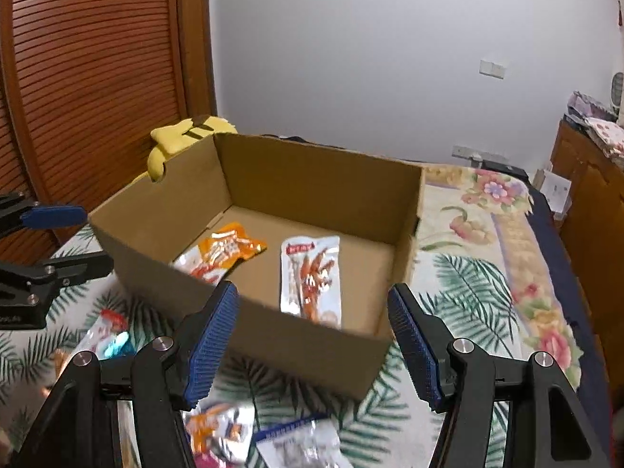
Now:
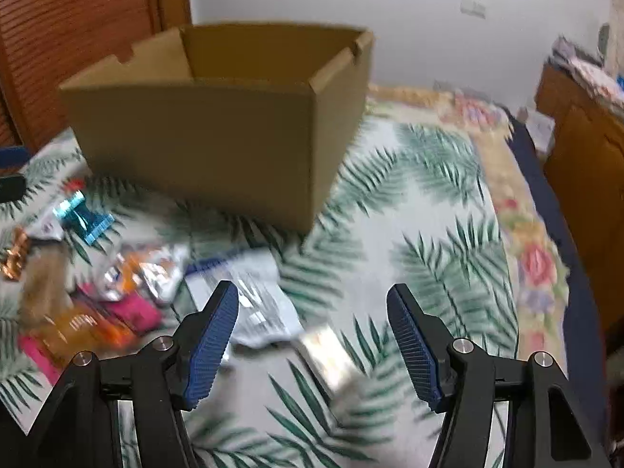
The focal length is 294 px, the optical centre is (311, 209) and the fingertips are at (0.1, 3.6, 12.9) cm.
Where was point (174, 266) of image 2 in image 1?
[242, 431]
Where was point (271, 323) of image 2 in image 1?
out of view
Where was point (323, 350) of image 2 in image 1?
out of view
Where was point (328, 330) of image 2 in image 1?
out of view
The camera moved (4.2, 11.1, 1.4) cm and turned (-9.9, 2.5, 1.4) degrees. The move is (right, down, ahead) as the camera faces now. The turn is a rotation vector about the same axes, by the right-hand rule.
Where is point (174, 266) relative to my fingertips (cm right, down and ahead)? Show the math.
Same point in image 1: (242, 431)
Lens distortion: too large to triangulate
Depth by eye ≈ 19.8 cm
Right of the camera ≈ -10.1 cm
Down from the camera ≈ 4.2 cm
From the fingertips = (right, down, depth) − fingertips = (-10.1, 4.2, 19.8) − (0.1, 3.6, 12.9) = (-10.2, 0.6, 6.9) cm
Would closing now pinch that exact spot? no
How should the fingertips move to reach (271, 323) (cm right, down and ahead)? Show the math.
Same point in image 1: out of view, so can't triangulate
Depth by eye ≈ 17.0 cm
Right of the camera ≈ -2.5 cm
Down from the camera ≈ 7.0 cm
From the fingertips = (right, down, depth) − fingertips = (-2.5, 7.0, 17.0) − (0.1, 3.6, 12.9) = (-2.6, 3.4, 4.1) cm
Would closing now pinch that exact spot? no
